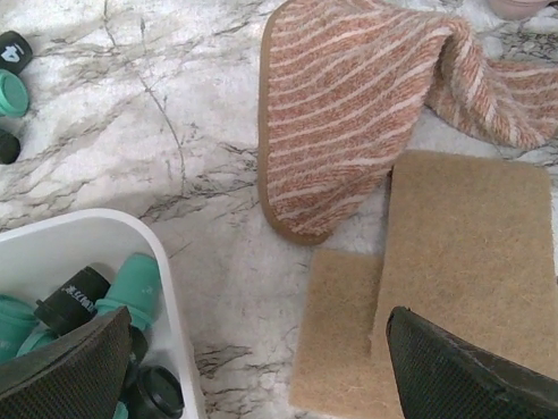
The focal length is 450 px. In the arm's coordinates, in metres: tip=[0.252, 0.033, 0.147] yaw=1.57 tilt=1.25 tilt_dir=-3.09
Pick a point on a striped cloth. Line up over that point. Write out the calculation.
Striped cloth: pixel (354, 106)
Going straight down, the gripper lands at: (289, 377)
Gap right in the image ≈ 0.050 m
Gap up in the image ≈ 0.167 m
Image right, in the arm's axes = (cos(yaw), sin(yaw)) = (cos(1.57), sin(1.57)) = (0.001, 1.000)
Image up, in the arm's axes = (-sin(yaw), cos(yaw)) = (-1.000, 0.001)
Move = gap right × image right + gap up × image up = 0.050 × (0.001, 1.000) + 0.167 × (-1.000, 0.001) = (-0.167, 0.050) m
Goal = tip + move = (0.252, 0.033) + (-0.167, 0.050) = (0.085, 0.083) m
Length of the move = √((-0.167)² + 0.050²) = 0.174 m
Lined up already (within 0.02 m)? 0.174 ≥ 0.02, so no
